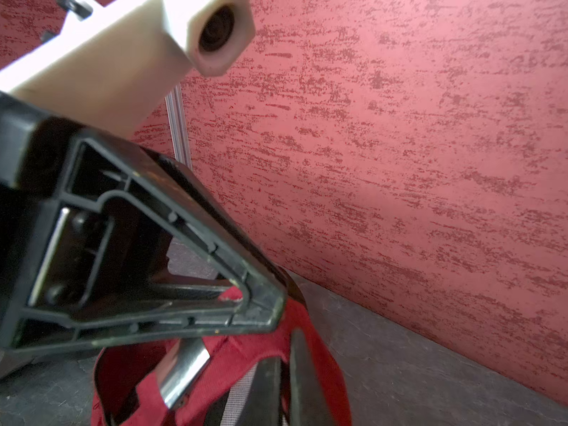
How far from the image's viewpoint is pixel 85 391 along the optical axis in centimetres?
39.5

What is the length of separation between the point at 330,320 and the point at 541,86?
0.477 m

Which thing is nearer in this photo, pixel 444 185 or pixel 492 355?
pixel 444 185

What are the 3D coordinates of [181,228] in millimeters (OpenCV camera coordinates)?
(-34, 5, 81)

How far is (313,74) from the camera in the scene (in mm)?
431

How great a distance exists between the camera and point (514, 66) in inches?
11.22

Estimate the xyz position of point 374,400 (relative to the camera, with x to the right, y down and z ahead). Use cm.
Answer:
(14.8, 28.5, 39.3)

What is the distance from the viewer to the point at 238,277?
0.276ft

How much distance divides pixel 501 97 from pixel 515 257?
0.718 ft

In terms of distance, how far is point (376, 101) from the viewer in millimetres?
387

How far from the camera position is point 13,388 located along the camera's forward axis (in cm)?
39.7

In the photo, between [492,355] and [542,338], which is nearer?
[542,338]

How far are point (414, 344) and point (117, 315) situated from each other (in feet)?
1.793

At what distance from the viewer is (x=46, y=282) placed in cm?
7.0

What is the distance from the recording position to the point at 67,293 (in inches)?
2.92

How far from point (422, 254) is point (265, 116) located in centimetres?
41.2

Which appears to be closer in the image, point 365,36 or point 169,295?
point 169,295
